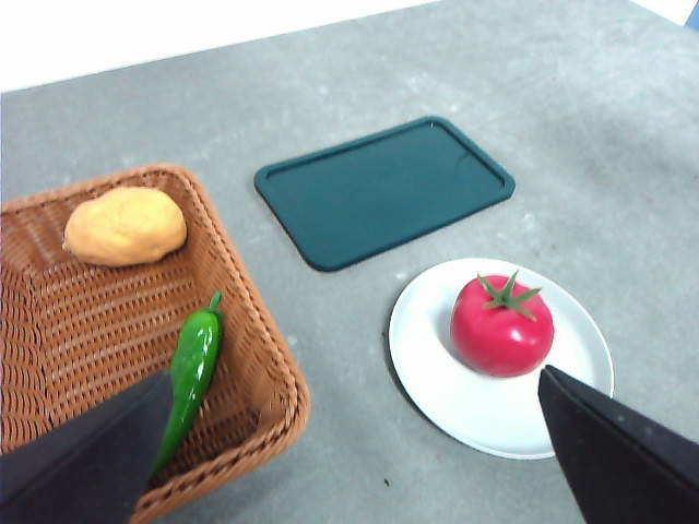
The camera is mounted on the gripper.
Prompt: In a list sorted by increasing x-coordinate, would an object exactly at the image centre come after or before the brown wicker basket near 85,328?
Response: After

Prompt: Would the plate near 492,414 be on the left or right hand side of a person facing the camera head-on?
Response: Left

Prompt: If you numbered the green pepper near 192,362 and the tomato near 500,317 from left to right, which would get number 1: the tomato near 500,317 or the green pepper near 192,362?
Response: The green pepper

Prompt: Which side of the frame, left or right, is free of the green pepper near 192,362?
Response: Right

